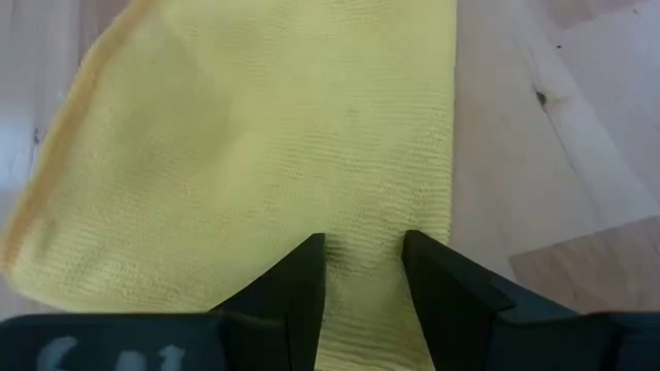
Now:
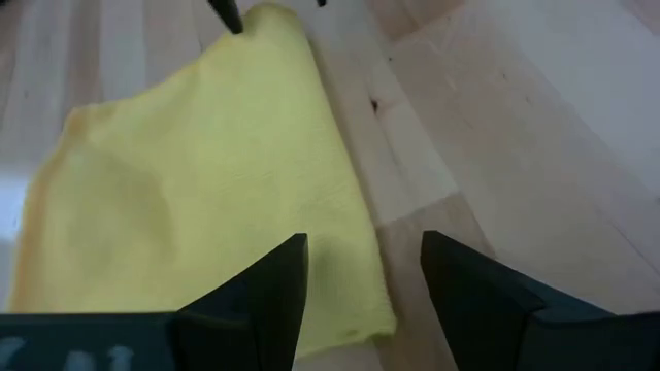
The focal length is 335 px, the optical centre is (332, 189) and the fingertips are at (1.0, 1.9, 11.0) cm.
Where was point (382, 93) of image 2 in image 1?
[551, 84]
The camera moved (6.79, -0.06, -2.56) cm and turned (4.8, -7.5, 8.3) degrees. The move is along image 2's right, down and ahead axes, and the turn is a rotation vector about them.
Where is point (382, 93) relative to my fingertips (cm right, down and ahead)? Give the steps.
Same point in image 1: (551, 84)
Lens distortion: small
Corrected for the turn = (551, 84) rotated by (-4.8, 7.5, -8.3) degrees = (595, 70)
Shift in x = 595 - 382 = 213 px
Pixels from centre = 595 - 332 = 263 px
Depth = (focal length * move right - pixels from centre * move ahead) / shift = (335 * 6.79 - 263 * (-2.56)) / 213 = (2274.65 - (-673.28)) / 213 = 2947.93 / 213 = 13.8 cm
Right of the camera = (x - centre x) * depth / focal length = (382 - 332) * 13.8 / 335 = 2.1 cm
Down from the camera = (y - centre y) * depth / focal length = (93 - 189) * 13.8 / 335 = -4.0 cm
Offset = (right, down, depth) - fingertips = (2.1, -4.0, 13.8) - (1.0, 1.9, 11.0) = (1.1, -5.9, 2.8) cm
Between the fingers? no
